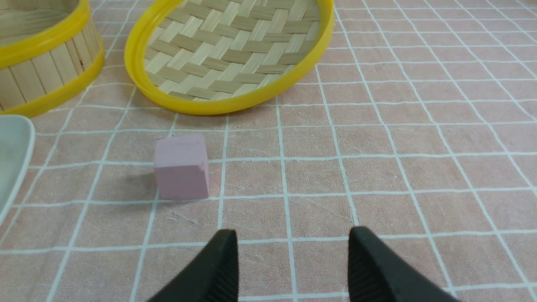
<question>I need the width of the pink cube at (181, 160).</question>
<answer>roughly 3.7 centimetres</answer>
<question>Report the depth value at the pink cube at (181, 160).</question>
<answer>26.5 centimetres or so.</answer>
